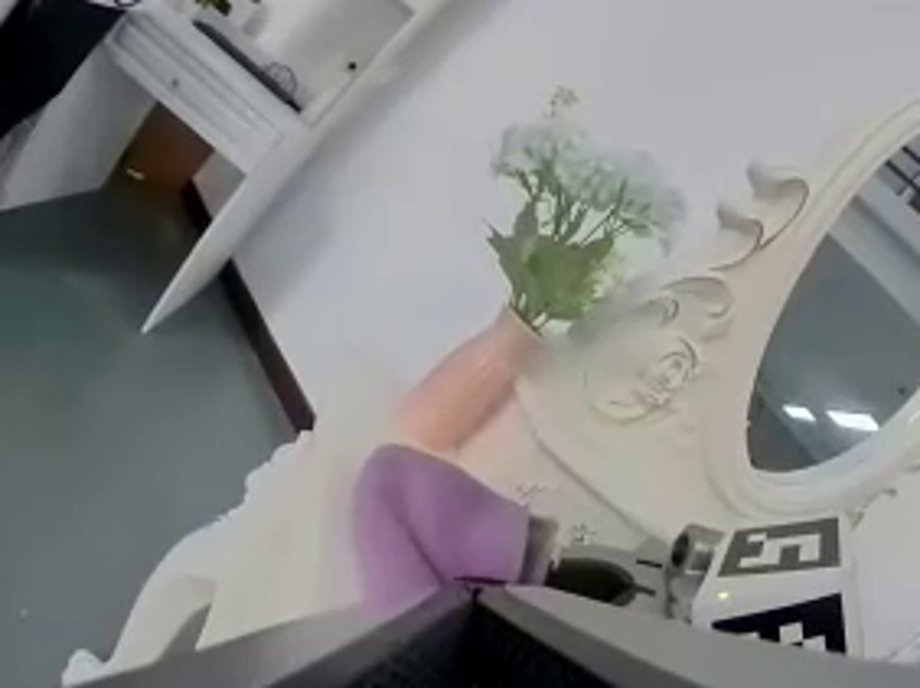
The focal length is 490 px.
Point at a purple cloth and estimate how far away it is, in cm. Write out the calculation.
Pixel: (429, 523)
Endpoints: (353, 528), (526, 528)
Apparent span = 526 - 353 = 173 px
Actual span ≈ 9.5 cm
Distance from the camera = focal length × actual span / apparent span = 490 × 9.5 / 173 = 26.9 cm
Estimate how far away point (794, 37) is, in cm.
114.4
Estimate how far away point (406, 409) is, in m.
0.401
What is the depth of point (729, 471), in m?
0.547
